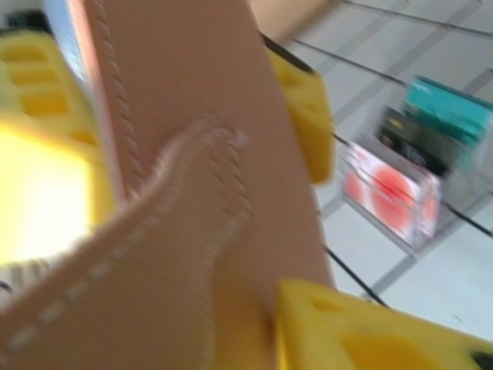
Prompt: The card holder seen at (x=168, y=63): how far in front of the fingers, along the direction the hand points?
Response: about 2cm

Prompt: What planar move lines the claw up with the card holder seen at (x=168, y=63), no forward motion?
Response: left 1cm; up 4cm

